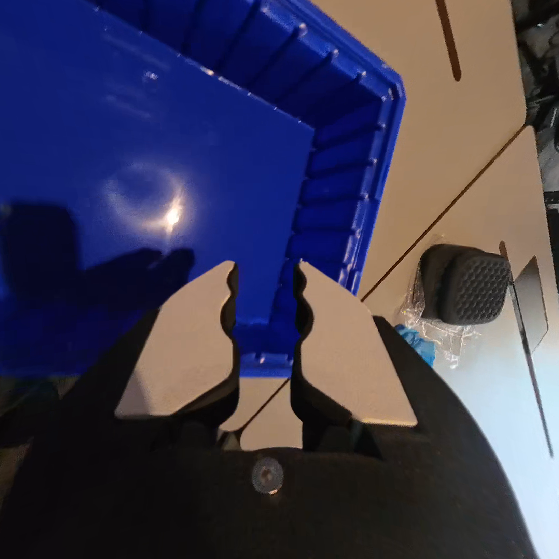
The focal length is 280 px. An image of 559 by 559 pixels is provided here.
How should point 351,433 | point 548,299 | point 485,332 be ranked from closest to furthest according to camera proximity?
point 351,433
point 485,332
point 548,299

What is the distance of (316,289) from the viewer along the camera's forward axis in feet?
0.359

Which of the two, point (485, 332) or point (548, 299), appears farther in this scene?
point (548, 299)

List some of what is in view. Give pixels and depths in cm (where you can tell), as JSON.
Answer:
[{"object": "blue cloth", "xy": [416, 344]}, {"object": "empty blue bin", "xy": [388, 153], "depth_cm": 25.2}]

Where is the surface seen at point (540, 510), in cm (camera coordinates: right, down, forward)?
(90.6, 80.9, 100.6)

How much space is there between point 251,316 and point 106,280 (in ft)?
0.508

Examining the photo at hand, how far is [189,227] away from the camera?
0.892 feet

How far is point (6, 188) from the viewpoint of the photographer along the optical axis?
199 mm

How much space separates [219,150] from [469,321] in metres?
0.479

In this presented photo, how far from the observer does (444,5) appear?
0.394m

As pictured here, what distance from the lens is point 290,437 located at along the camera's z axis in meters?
0.383

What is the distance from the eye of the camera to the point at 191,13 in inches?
7.86

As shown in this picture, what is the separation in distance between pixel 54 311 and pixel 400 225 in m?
0.433

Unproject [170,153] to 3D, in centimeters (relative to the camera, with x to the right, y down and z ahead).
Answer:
(-10.3, -11.7, 25.3)

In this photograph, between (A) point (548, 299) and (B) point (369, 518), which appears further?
(A) point (548, 299)

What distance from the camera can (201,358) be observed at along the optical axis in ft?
0.248

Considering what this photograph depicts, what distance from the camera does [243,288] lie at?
1.023 ft

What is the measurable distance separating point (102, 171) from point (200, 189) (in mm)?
84
